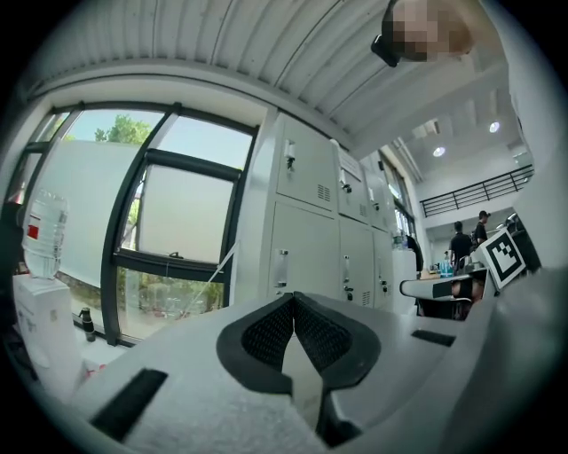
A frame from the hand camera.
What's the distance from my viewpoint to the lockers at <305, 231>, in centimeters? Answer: 44.3 cm
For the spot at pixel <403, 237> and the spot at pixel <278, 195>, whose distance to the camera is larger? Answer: The spot at pixel <403, 237>
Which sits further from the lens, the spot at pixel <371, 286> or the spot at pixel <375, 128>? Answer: The spot at pixel <375, 128>
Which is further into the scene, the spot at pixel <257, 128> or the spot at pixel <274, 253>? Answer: The spot at pixel <257, 128>
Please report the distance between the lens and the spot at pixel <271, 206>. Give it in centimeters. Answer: 40.2 cm
